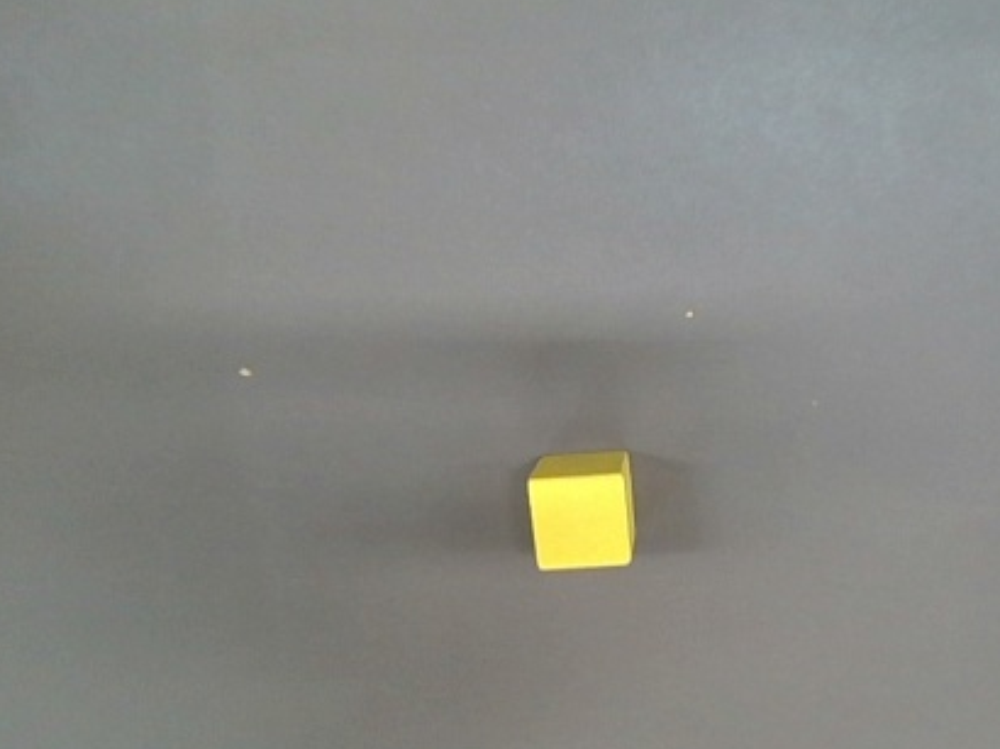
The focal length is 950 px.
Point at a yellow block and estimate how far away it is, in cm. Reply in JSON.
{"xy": [584, 511], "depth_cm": 47.8}
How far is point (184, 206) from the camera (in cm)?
49.6
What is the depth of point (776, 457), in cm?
51.3
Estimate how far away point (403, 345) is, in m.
0.509
